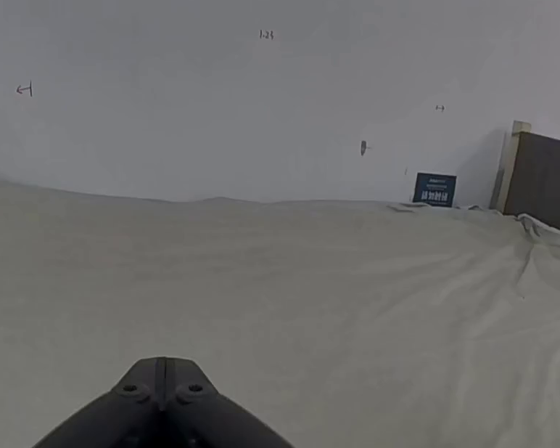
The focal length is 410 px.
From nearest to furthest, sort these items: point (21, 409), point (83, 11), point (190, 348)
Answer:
point (21, 409) < point (190, 348) < point (83, 11)

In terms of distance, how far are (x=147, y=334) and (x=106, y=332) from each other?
1.97 inches

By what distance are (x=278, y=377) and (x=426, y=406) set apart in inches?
7.10

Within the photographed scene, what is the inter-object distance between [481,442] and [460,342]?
0.199 metres

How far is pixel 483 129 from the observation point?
135.5 cm

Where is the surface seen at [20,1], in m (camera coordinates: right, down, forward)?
(-0.641, -0.577, 0.800)

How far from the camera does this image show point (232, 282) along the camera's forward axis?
0.651 meters

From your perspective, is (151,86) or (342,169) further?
(342,169)

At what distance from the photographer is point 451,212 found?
1.248 metres

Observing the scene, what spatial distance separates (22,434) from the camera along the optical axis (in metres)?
0.284

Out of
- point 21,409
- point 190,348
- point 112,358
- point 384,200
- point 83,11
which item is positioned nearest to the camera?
point 21,409

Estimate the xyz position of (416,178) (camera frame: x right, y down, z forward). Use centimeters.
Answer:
(45.2, -13.9, 132.5)

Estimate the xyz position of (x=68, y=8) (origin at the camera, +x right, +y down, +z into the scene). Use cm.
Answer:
(-51.5, -55.4, 84.8)

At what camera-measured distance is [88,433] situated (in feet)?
0.234

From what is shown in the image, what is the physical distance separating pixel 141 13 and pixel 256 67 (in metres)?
0.338

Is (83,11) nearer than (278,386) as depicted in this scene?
No

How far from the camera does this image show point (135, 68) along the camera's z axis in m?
0.958

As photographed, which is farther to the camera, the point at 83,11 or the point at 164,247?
the point at 83,11

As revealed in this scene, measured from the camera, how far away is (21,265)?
21.41 inches

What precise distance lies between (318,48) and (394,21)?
275mm

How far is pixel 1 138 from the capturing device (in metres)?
0.907

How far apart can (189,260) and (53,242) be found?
0.249 m

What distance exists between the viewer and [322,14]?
105.8 cm
